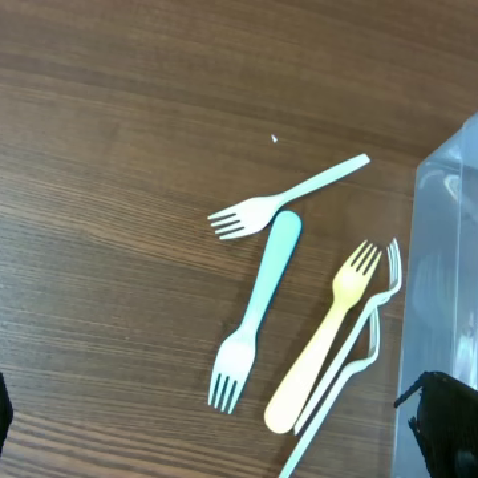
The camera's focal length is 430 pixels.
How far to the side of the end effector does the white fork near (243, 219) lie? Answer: Right: 2.3 centimetres.
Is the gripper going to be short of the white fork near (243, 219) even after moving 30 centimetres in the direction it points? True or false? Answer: False.
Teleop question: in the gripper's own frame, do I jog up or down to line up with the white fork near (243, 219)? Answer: Down.
